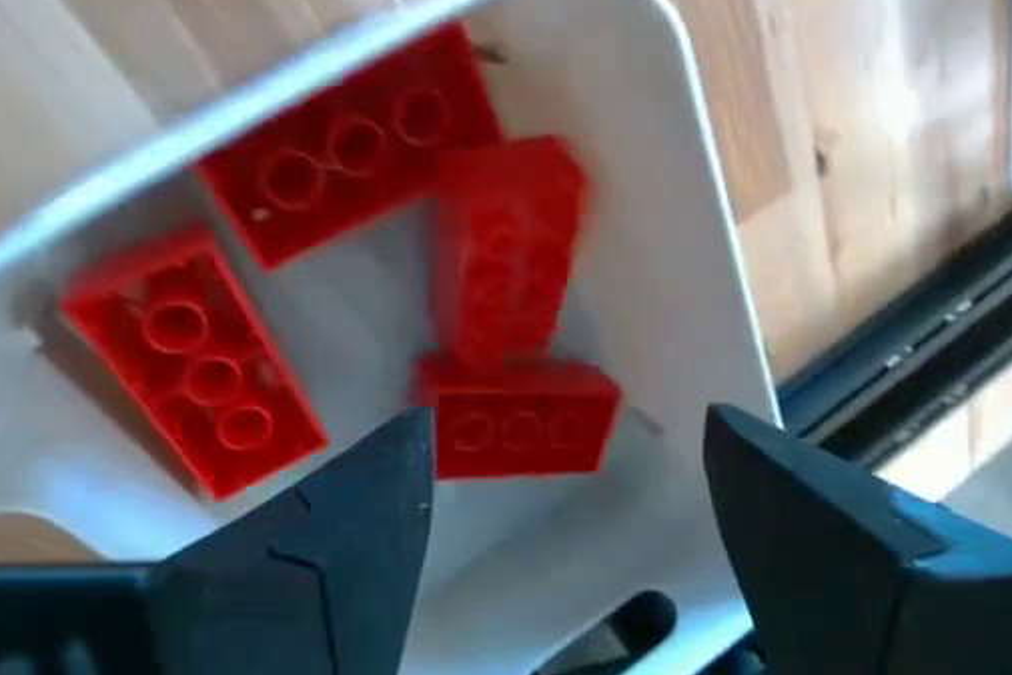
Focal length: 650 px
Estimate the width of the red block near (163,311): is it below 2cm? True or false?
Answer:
false
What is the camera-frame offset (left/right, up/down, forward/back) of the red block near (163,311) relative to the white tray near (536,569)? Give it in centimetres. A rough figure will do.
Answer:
left: 9, up: 9, back: 9
